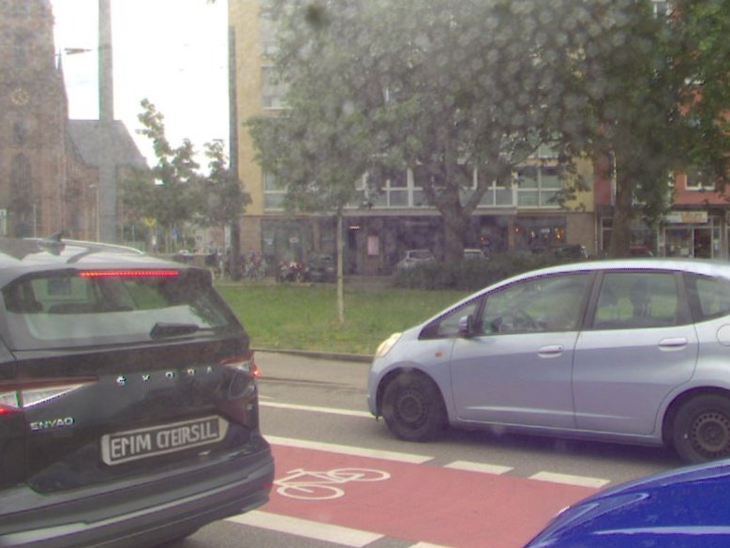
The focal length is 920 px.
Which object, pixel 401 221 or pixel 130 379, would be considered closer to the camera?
pixel 130 379

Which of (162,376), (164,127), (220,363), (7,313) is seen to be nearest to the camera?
(7,313)

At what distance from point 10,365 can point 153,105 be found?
26521 mm

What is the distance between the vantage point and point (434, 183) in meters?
41.9

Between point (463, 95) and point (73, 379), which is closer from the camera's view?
point (73, 379)

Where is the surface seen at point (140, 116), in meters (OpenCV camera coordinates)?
(-6.83, -4.62, 28.47)

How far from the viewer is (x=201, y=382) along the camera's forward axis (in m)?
4.10

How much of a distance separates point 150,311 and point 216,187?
33.5 metres

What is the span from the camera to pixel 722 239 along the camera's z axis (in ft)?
165

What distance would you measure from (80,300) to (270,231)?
157 ft

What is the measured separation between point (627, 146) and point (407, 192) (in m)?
20.4

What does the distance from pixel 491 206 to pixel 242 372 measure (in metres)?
45.7

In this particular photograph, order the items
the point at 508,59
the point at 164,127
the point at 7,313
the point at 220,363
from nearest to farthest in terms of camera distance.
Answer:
the point at 7,313 < the point at 220,363 < the point at 508,59 < the point at 164,127

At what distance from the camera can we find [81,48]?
75.8 ft

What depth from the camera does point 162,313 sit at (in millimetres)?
4193

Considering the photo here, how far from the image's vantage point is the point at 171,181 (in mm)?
28952

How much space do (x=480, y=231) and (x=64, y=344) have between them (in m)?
48.0

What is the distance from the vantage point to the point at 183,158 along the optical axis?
29083 mm

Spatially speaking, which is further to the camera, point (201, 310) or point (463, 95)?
point (463, 95)

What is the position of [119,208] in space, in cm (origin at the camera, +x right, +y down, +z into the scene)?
(-616, -158, 2360)

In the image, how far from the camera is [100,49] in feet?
76.8

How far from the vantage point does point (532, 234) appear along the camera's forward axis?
167 ft

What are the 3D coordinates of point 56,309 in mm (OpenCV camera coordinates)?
(-1215, 133, 3732)
